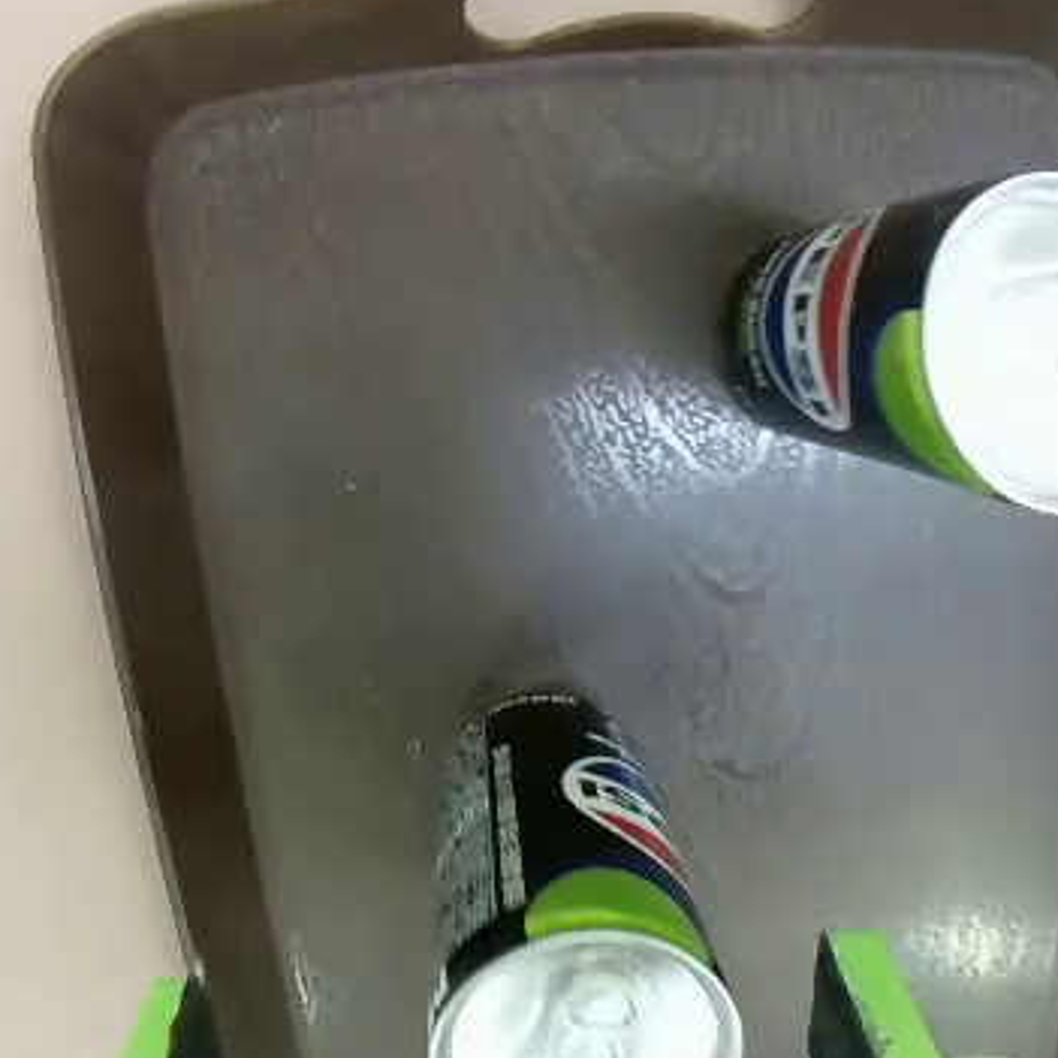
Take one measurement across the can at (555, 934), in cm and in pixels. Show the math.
Actual size: about 4.7 cm
Opposite edges: (438, 934), (706, 934)
Size in the image = 706 - 438 = 268 px
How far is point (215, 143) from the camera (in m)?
0.241
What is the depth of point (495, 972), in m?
0.166
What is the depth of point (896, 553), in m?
0.267
